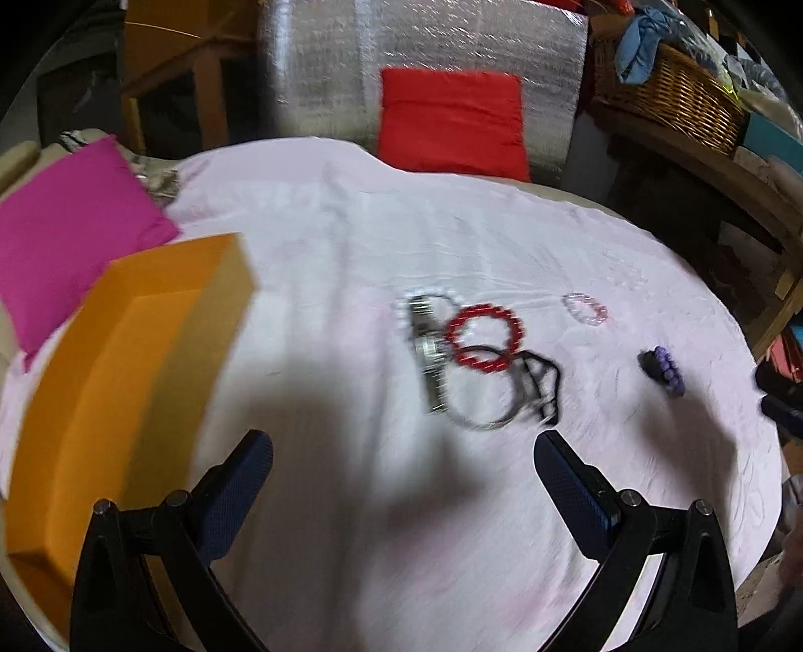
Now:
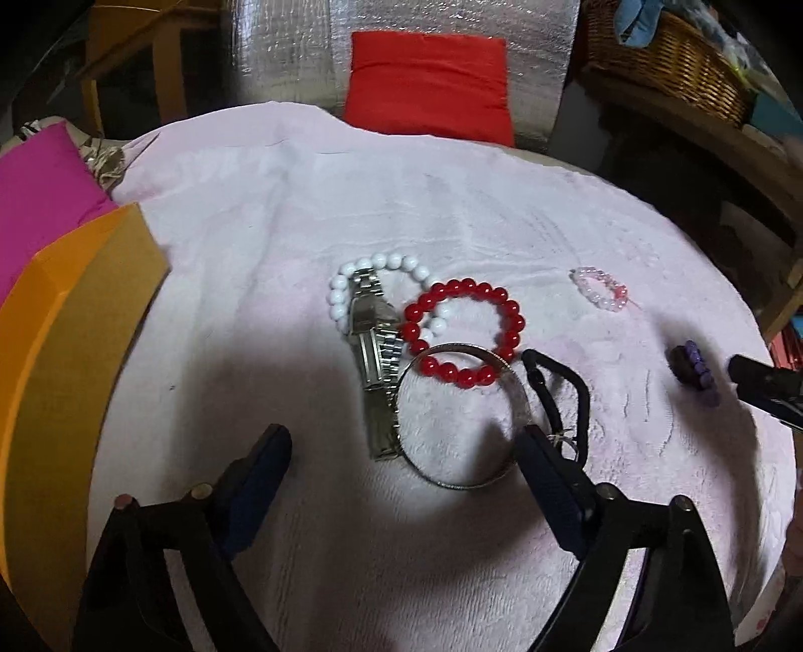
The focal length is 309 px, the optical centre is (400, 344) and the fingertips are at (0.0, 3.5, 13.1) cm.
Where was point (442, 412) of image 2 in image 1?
[471, 386]
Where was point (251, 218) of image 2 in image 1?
[320, 251]
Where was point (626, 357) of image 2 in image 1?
[601, 357]
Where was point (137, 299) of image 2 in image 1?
[235, 309]
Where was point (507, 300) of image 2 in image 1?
[515, 318]
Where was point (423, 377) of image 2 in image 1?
[460, 365]
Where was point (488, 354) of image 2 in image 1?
[500, 352]
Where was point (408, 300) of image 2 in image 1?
[448, 317]
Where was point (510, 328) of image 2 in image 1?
[515, 336]
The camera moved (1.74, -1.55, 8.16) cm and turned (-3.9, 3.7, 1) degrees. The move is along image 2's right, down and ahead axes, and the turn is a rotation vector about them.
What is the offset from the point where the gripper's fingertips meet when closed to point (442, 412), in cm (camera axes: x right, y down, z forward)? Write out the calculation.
Same point in image 1: (471, 386)
Lens distortion: small
Without the rotation = (471, 386) rotated by (3.9, -3.7, -1) degrees = (450, 363)
Parallax in y = 363 - 412 = -49 px
Pixels from centre = 363 - 344 = 19 px
Depth = (focal length * move down - pixels from centre * move ahead) / parallax = (309 * (-1.55) - 19 * 8.16) / (-49) = (-478.95 - 155.04) / (-49) = -633.99 / (-49) = 12.9 cm
Right of the camera = (x - centre x) * depth / focal length = (442 - 400) * 12.9 / 309 = 1.8 cm
Down from the camera = (y - centre y) * depth / focal length = (412 - 344) * 12.9 / 309 = 2.8 cm
Offset = (right, down, depth) - fingertips = (1.8, 2.8, 12.9) - (0.0, 3.5, 13.1) = (1.8, -0.7, -0.2) cm
Would closing now pinch that exact spot? yes
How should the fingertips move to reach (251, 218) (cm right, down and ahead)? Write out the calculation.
Same point in image 1: (320, 251)
Lens distortion: too large to triangulate
Estimated depth: about 22.9 cm
Right of the camera: about -12.9 cm
Down from the camera: about -10.9 cm
Offset = (right, down, depth) - fingertips = (-12.9, -10.9, 22.9) - (0.0, 3.5, 13.1) = (-12.9, -14.4, 9.8) cm
Would closing now pinch that exact spot? no
